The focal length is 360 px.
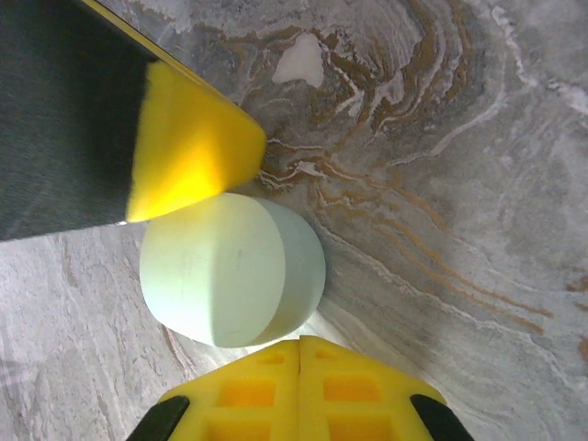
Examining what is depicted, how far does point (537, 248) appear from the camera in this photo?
0.242ft

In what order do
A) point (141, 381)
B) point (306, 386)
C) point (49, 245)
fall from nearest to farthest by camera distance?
point (306, 386)
point (141, 381)
point (49, 245)

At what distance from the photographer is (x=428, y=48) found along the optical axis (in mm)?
93

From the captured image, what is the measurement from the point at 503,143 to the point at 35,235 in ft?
0.341

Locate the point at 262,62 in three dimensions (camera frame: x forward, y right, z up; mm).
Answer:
(129, -12, 57)

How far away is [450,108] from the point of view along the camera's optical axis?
8.8 centimetres

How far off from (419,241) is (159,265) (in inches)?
2.84

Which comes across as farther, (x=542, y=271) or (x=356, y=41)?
(x=356, y=41)

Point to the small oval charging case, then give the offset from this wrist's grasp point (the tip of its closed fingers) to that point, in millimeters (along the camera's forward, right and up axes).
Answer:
(231, 270), offset (-5, -17, 23)

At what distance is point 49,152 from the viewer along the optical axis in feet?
0.228

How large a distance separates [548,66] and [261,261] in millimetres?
77

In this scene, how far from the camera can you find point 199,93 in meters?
0.079

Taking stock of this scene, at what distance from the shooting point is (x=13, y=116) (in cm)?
6.5

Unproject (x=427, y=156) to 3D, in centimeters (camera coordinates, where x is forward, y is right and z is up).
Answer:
(9.0, 3.3, 1.6)

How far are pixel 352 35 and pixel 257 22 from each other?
4.4cm

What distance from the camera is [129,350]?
15.4cm

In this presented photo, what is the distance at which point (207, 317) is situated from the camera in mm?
90

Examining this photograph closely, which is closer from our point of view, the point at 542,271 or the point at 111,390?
the point at 542,271
